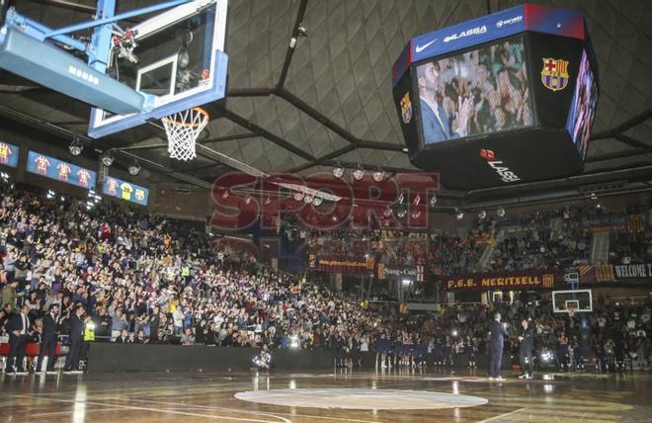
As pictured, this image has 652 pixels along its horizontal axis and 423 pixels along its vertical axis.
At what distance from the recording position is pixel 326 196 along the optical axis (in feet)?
105

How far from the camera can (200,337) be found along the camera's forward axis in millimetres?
19062

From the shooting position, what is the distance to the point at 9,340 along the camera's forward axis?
43.5 ft

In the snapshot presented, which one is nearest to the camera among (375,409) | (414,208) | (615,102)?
(375,409)

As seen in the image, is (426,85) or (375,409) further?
(426,85)

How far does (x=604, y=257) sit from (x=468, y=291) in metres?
7.97

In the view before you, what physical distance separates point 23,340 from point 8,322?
0.57m

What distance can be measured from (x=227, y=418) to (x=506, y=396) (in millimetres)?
5742

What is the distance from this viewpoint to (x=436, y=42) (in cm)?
1209

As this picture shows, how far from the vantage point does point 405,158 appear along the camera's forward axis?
91.9 feet

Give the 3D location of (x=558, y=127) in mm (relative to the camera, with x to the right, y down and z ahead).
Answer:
(4908, -1761, 10836)

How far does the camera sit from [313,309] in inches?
1073

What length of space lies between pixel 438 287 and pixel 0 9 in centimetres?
3666

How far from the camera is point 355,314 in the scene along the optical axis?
3148cm

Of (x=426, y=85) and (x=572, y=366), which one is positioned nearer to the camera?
(x=426, y=85)

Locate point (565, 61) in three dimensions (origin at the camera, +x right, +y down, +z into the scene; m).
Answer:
(5.11, -3.19, 10.95)

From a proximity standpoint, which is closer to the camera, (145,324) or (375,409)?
(375,409)

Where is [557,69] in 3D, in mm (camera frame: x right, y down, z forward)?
(4933, -3019, 10938)

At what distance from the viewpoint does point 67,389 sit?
8914 mm

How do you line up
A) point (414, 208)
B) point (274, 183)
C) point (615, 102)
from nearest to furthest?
point (615, 102) < point (274, 183) < point (414, 208)

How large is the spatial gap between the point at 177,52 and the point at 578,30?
27.2ft

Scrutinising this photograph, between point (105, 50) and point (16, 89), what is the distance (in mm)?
12703

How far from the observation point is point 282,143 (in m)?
24.7
